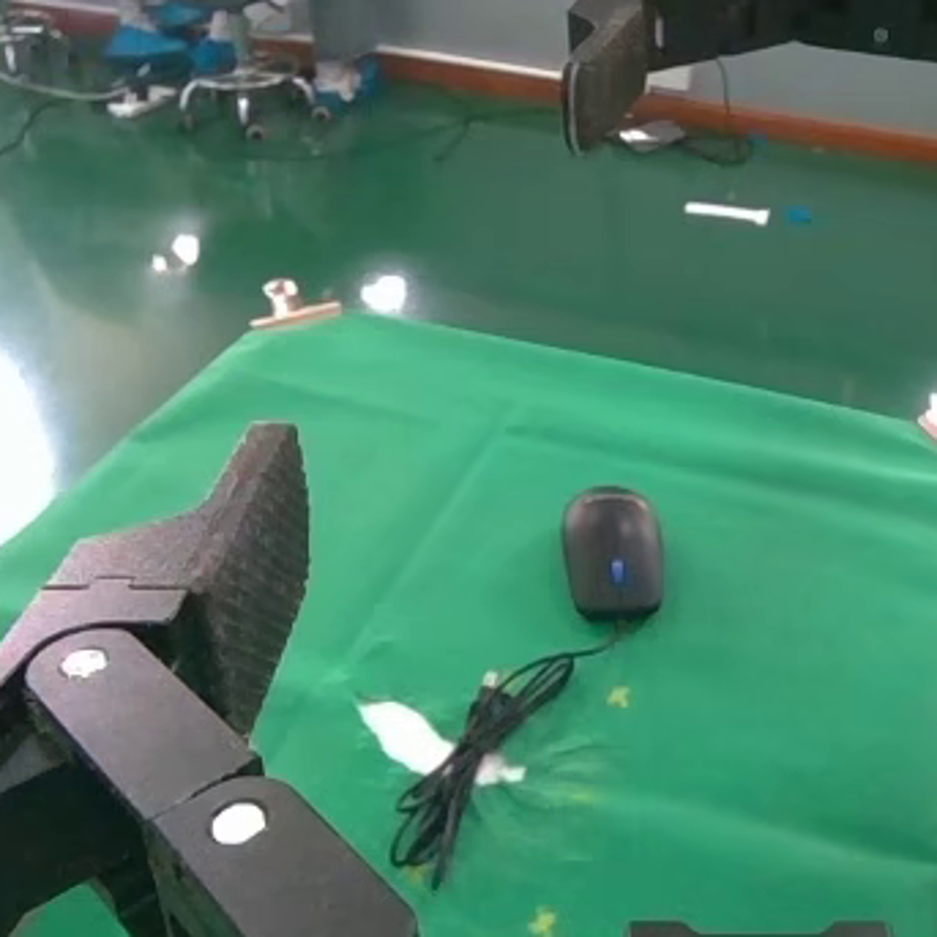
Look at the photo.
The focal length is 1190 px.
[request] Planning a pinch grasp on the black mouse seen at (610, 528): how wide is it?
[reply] 5.6 centimeters
